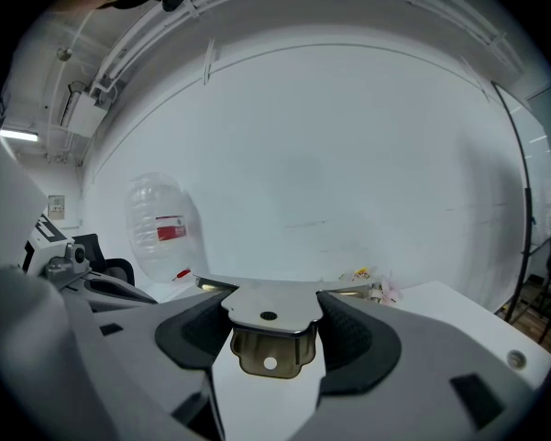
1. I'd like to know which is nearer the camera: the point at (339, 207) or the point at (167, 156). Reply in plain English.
The point at (339, 207) is closest.
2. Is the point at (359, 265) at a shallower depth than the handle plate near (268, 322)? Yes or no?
No.
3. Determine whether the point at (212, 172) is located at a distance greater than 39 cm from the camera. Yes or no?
Yes.
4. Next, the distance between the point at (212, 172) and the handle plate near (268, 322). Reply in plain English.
Looks like 73.7 cm.
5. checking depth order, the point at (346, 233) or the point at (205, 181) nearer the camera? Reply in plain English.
The point at (346, 233) is closest.
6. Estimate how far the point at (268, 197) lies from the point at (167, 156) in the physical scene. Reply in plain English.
It's about 77.4 cm.
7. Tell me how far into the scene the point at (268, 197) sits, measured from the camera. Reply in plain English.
Estimated at 59.4 cm.
